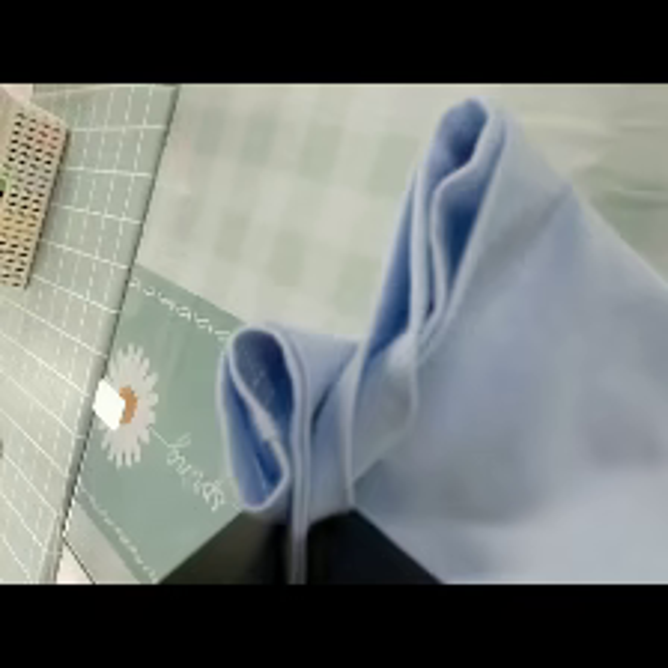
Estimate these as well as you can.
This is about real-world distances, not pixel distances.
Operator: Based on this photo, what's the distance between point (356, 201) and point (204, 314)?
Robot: 18.9 cm.
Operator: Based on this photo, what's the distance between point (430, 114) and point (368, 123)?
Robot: 5.5 cm.
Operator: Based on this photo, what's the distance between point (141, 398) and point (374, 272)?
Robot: 31.2 cm.
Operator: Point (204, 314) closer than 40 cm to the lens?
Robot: No.
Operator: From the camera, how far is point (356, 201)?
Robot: 45.8 cm.
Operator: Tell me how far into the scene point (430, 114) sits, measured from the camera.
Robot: 41.5 cm.
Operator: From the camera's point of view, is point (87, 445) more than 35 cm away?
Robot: Yes.
